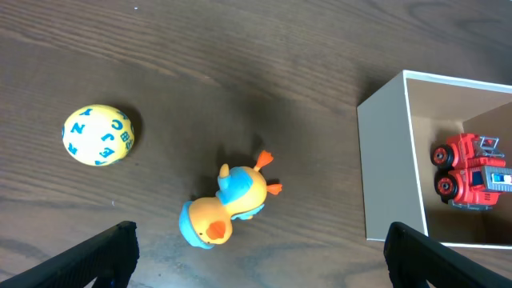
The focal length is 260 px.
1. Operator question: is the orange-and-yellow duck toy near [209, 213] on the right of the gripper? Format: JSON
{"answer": false}
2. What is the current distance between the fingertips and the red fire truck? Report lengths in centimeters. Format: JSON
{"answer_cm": 35.3}
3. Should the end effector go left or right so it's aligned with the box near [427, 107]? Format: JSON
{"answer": "right"}
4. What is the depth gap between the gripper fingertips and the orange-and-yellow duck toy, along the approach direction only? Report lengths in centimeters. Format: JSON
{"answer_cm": 13.1}
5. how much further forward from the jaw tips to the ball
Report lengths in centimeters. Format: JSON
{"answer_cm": 15.7}
